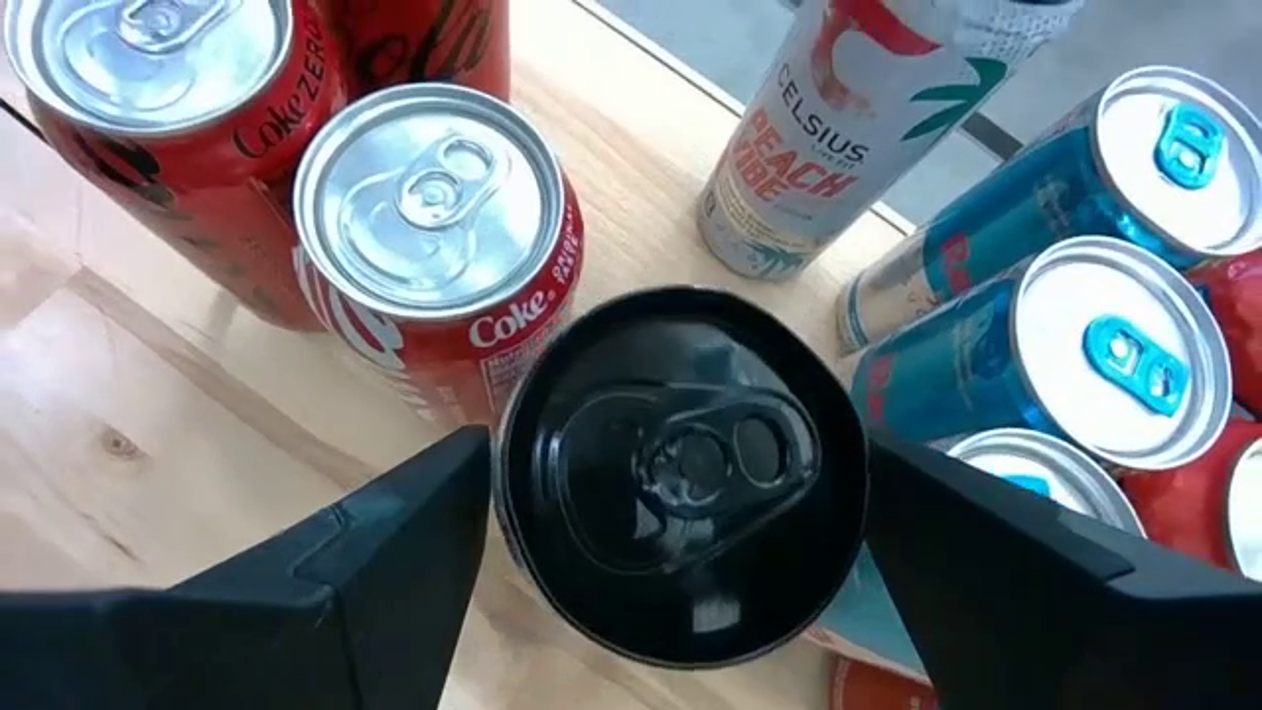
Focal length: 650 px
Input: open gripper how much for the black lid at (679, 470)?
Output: 54 mm
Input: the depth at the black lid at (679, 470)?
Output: 94 mm
